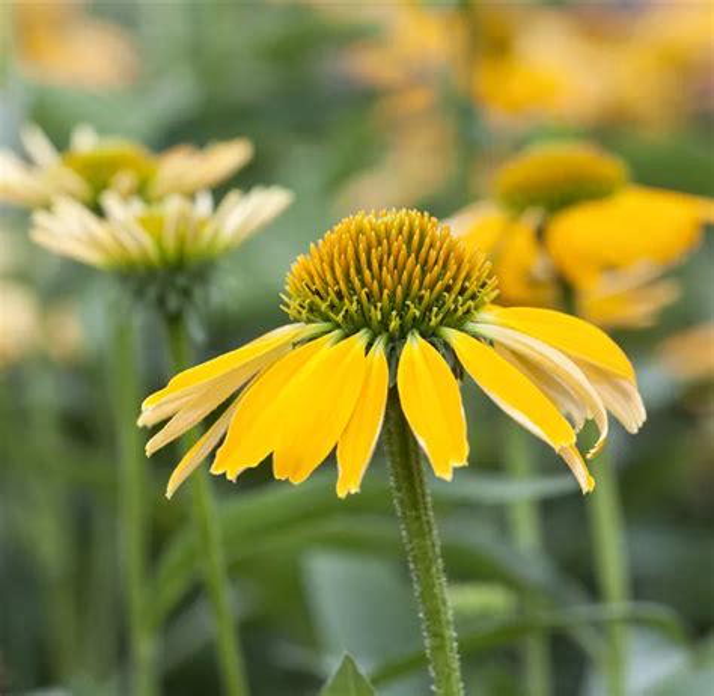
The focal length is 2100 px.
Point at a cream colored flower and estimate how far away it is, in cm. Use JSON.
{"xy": [157, 229], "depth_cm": 46.3}
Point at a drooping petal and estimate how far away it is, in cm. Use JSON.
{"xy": [229, 362], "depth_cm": 36.7}
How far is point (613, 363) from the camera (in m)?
0.369
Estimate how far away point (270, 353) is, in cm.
37.2
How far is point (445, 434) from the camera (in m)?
0.346
